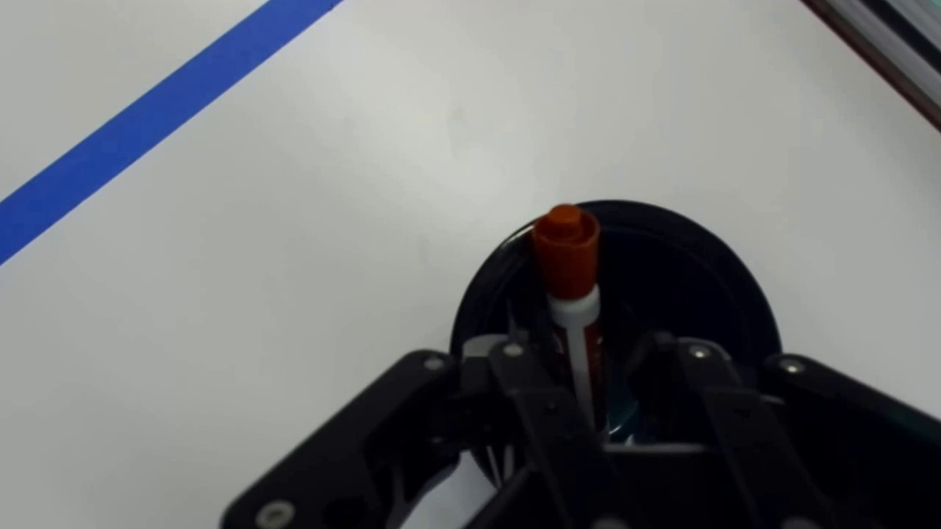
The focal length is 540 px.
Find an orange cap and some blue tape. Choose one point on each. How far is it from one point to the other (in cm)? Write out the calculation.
Orange cap: at (567, 230), depth ~ 14.9 cm
Blue tape: at (67, 182), depth ~ 24.5 cm
Gap in the image plane ~ 21.2 cm
Depth gap = 24.5 - 14.9 = 9.6 cm
Straight-line distance = sqrt(gap in the image plane**2 + depth gap**2) = sqrt(21.2**2 + 9.6**2) = 23.3 cm
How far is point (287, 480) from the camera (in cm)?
8.6
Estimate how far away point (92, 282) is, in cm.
23.9
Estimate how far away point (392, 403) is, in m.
0.105
